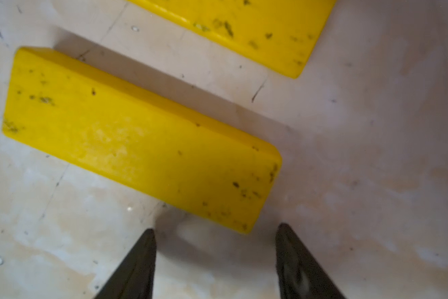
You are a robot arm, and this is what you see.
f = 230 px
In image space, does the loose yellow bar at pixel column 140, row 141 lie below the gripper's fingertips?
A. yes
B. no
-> B
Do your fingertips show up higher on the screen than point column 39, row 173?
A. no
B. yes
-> A
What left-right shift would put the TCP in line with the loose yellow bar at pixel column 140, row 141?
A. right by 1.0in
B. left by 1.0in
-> B
